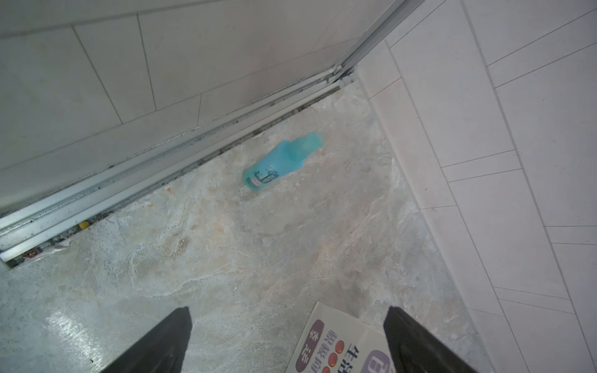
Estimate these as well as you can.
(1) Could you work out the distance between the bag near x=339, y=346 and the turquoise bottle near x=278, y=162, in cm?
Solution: The distance is about 24.9 centimetres.
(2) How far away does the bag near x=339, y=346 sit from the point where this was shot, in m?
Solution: Estimated at 0.287 metres.
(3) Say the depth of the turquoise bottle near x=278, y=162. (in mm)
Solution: The camera is 228 millimetres from the turquoise bottle near x=278, y=162.
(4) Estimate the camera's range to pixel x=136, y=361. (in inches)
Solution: Depth: 2.4 inches.
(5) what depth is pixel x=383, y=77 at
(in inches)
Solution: That's 18.2 inches.
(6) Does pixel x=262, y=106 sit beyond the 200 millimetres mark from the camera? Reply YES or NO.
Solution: YES.
